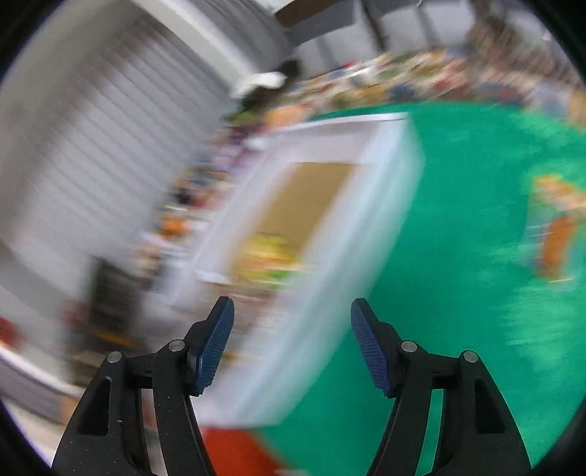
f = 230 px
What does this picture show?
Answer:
It shows a blurry view past two dark gripper fingers of an open white box with items inside, on a green surface with clutter around it.
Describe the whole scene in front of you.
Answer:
You are looking at a green surface with an open white box on it that holds a few blurry items, including something yellow. A small orange and pale item lies off to the right, and a cluttered, out-of-focus background runs along the top and left. Your two dark gripper fingers are visible at the bottom.
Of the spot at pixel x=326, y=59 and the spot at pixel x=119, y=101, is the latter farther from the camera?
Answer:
Yes.
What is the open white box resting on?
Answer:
The open white box is resting on a green surface.
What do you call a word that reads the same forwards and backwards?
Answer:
A palindrome.
